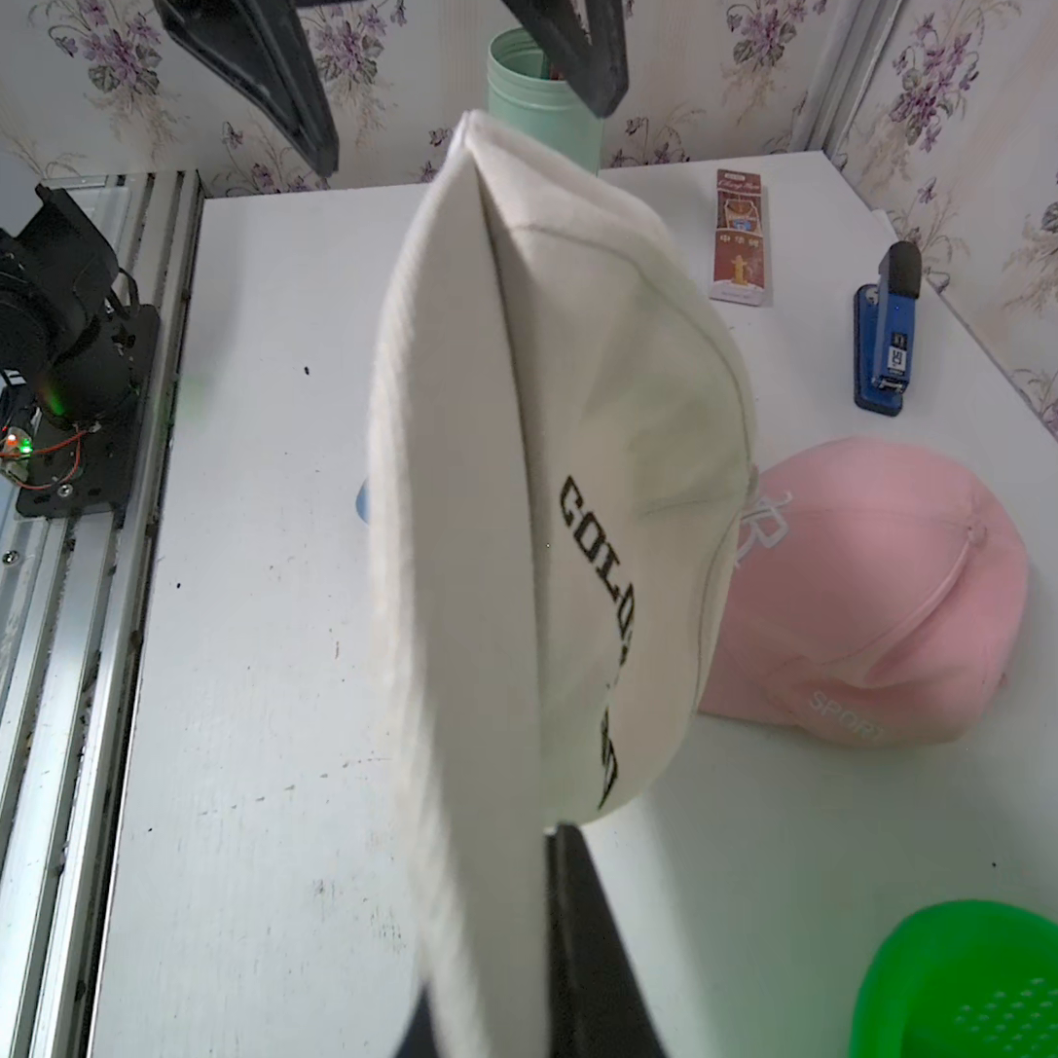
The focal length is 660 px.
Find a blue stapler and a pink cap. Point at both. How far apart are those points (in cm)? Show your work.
Blue stapler: at (883, 301), depth: about 56.6 cm
Pink cap: at (883, 560), depth: about 34.9 cm
Difference in the image plane: about 22.1 cm
Depth difference = 56.6 - 34.9 = 21.7 cm
Total distance = sqrt(difference in the image plane^2 + depth difference^2) = sqrt(22.1^2 + 21.7^2) = 31.0 cm
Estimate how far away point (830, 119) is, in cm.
78.9
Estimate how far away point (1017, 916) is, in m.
0.27
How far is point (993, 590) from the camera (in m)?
0.36
